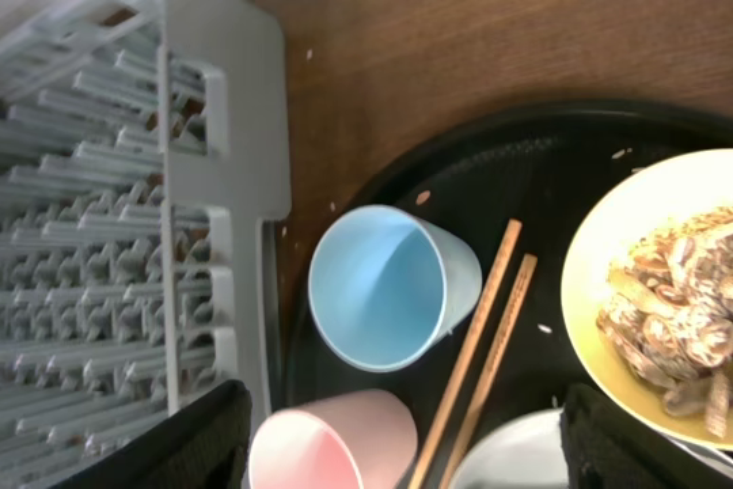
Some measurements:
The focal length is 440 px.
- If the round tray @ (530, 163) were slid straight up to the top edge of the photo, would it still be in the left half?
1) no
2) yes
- 1
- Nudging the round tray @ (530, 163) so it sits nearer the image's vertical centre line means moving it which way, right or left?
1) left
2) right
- 1
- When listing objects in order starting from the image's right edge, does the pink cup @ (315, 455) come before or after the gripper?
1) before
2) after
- 2
